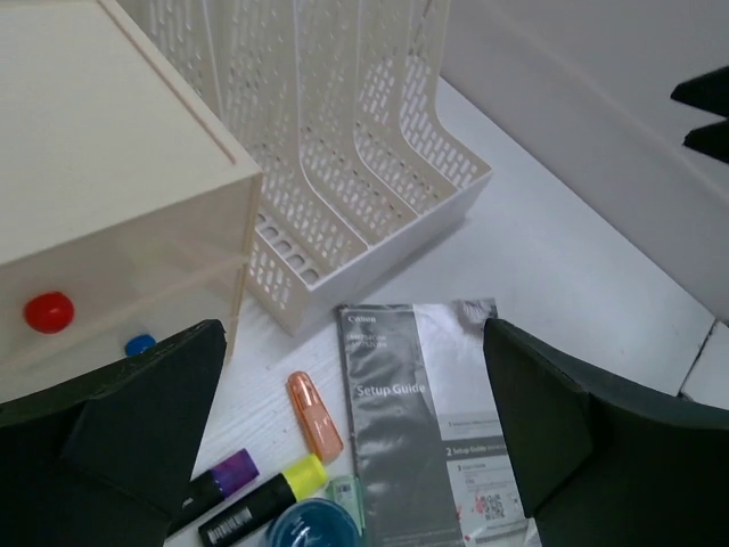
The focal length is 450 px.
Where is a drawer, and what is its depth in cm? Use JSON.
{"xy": [211, 299], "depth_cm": 30.3}
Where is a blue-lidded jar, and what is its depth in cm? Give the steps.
Location: (314, 523)
Endpoints: (273, 522), (353, 522)
Span in pixels = 353 - 273 = 80 px
True span ≈ 5.6 cm
Depth = focal length * true span / span in pixels = 450 * 5.6 / 80 = 31.5 cm
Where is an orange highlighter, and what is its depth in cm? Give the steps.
Location: (325, 443)
Endpoints: (291, 375), (333, 458)
Span in pixels = sqrt((333 - 291)^2 + (458 - 375)^2) = 93 px
True span ≈ 8.4 cm
Depth = focal length * true span / span in pixels = 450 * 8.4 / 93 = 40.6 cm
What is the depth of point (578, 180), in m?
0.756
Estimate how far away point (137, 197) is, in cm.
19.9
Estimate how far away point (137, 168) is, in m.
0.208
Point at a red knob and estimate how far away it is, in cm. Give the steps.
Location: (49, 312)
Endpoints: (41, 296), (58, 330)
Span in pixels = sqrt((58 - 41)^2 + (330 - 296)^2) = 38 px
True span ≈ 1.7 cm
Depth = focal length * true span / span in pixels = 450 * 1.7 / 38 = 20.1 cm
